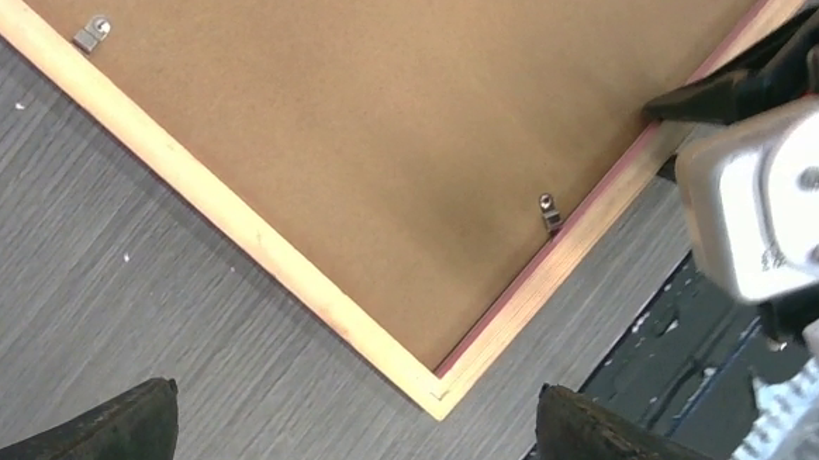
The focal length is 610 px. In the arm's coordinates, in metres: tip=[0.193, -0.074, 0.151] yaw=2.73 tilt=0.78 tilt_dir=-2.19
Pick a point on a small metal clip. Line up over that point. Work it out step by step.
Small metal clip: at (86, 40)
Going straight down, the gripper lands at: (299, 326)
Offset right in the picture ≈ -0.087 m
Offset up in the picture ≈ 0.120 m
Picture right, in the arm's axes = (cos(yaw), sin(yaw)) = (cos(2.73), sin(2.73)) = (-0.916, 0.400)
Picture up, in the arm's axes = (-sin(yaw), cos(yaw)) = (-0.400, -0.916)
Move = offset right × picture right + offset up × picture up = -0.087 × (-0.916, 0.400) + 0.120 × (-0.400, -0.916) = (0.032, -0.145) m
Goal = tip + move = (0.193, -0.074) + (0.032, -0.145) = (0.225, -0.219) m
Length of the move = √(0.032² + (-0.145)²) = 0.148 m
Already lined up (within 0.02 m)? 0.148 ≥ 0.02, so no
